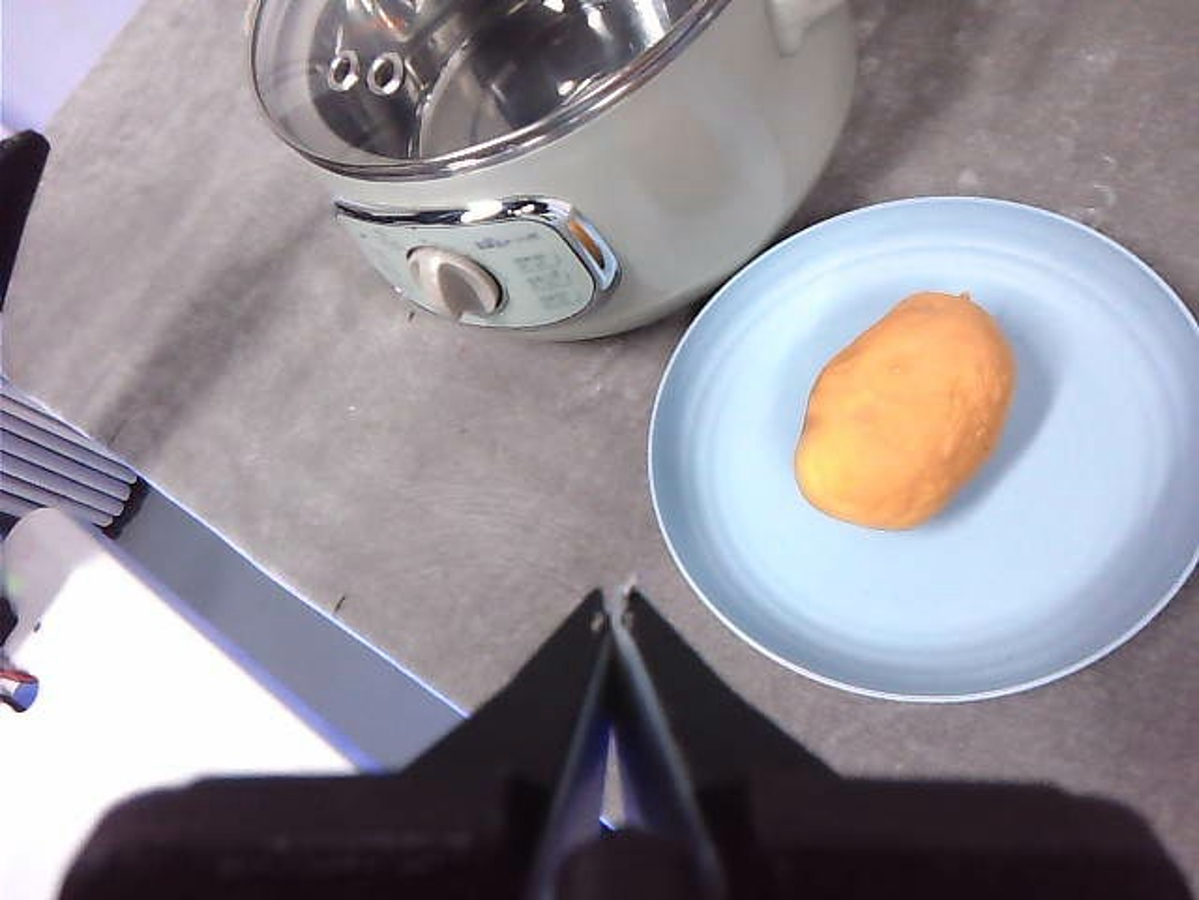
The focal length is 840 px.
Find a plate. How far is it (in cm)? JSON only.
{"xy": [1106, 563], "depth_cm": 28.8}
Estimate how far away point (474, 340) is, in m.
0.440
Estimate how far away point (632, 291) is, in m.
0.351
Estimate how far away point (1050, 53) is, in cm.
38.2
